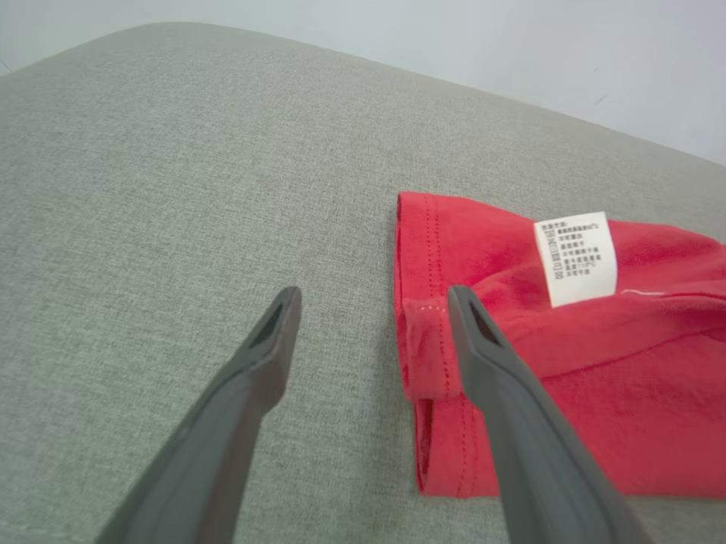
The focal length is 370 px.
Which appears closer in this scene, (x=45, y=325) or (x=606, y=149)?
(x=45, y=325)

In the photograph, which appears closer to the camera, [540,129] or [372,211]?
[372,211]

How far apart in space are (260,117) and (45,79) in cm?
15.8

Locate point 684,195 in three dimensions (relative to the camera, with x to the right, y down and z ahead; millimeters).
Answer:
(254, -61, 279)

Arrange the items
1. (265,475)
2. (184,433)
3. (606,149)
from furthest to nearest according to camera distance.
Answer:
1. (606,149)
2. (265,475)
3. (184,433)

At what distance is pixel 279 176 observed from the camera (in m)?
0.197

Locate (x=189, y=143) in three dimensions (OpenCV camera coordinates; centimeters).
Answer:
(-9.7, -7.2, 20.3)

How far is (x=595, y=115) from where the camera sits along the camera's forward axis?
0.561m

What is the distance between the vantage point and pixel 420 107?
291 millimetres

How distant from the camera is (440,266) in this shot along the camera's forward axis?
0.165 metres

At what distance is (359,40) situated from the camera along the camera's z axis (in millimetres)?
527

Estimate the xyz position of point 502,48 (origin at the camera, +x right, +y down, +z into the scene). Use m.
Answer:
(0.198, -0.320, 0.510)

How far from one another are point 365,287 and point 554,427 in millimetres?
108

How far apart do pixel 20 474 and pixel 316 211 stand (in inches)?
5.74

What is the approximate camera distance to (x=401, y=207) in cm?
18.2

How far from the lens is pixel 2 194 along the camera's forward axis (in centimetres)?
16.2

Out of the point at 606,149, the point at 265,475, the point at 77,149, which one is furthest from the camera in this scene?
the point at 606,149

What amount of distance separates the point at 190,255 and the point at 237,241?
2.1cm

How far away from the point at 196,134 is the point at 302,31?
421 mm

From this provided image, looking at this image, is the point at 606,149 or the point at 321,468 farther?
the point at 606,149

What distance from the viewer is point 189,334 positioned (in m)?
0.141

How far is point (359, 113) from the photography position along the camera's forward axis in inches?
10.27

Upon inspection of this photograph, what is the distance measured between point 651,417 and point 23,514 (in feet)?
0.718
